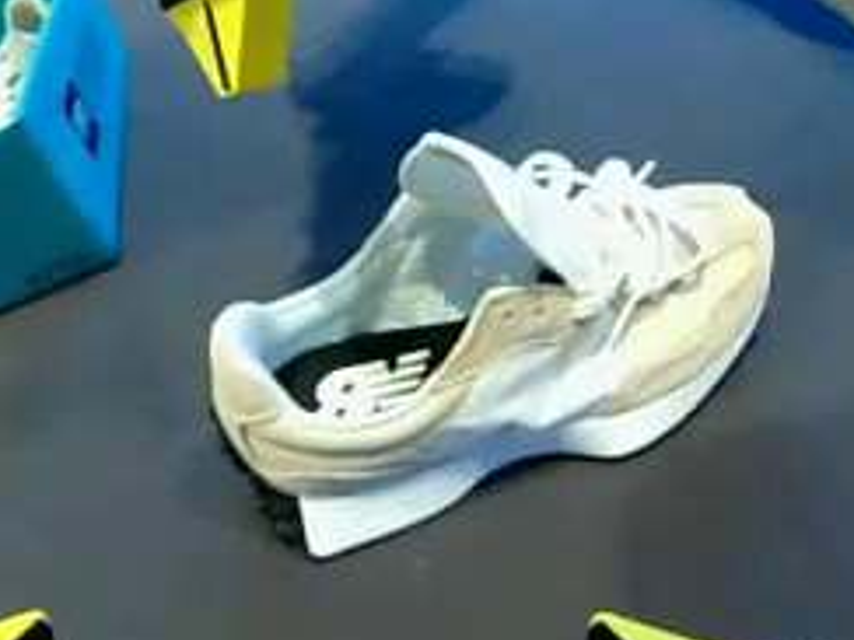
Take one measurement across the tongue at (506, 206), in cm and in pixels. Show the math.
Actual size ~ 8.2 cm
Edge pixels: (412, 154), (595, 256)
Size in pixels = sqrt((595 - 412)**2 + (256 - 154)**2) = 210 px
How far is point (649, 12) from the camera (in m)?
0.541
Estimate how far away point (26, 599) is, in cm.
37.7
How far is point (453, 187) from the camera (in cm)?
28.8
